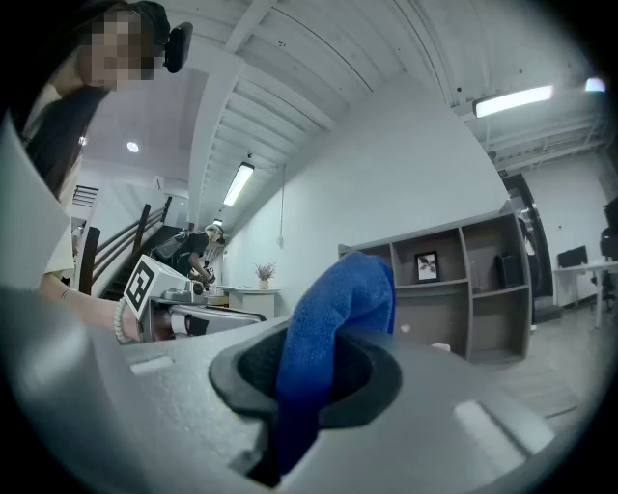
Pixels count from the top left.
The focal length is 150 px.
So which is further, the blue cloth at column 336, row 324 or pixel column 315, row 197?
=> pixel column 315, row 197
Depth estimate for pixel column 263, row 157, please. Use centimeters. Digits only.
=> 201.8
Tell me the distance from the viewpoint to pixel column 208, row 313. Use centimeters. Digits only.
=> 12.9
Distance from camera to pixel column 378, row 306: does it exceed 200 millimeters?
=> no
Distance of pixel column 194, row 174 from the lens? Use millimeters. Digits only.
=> 1836
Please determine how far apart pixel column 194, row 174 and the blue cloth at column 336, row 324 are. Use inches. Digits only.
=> 111.6
